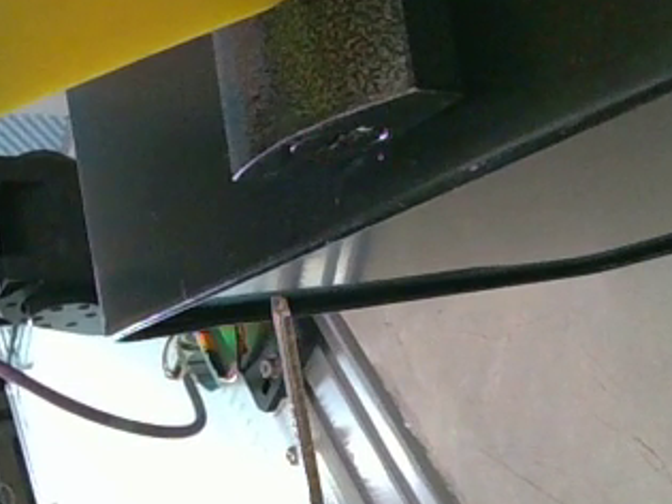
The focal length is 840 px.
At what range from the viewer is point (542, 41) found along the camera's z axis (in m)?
0.075

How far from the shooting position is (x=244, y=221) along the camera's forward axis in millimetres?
125

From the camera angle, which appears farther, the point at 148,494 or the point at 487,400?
the point at 148,494

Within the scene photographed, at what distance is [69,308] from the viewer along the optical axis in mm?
416

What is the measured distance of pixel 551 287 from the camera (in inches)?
11.97

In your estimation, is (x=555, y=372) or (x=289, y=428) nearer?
(x=555, y=372)

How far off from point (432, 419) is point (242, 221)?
0.838ft

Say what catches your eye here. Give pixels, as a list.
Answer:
- key (308, 447)

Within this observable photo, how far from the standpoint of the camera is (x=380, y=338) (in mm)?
389

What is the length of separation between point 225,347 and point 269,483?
85 mm

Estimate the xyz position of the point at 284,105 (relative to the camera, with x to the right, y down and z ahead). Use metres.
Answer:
(-0.005, -0.015, 0.084)

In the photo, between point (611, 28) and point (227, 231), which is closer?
point (611, 28)

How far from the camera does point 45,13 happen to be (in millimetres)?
67

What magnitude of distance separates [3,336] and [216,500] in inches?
23.82

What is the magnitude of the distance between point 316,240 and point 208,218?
0.110 feet

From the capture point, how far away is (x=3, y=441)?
3.524 metres

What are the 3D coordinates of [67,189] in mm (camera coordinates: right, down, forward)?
(-136, -32, 424)

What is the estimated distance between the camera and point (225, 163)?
128 millimetres
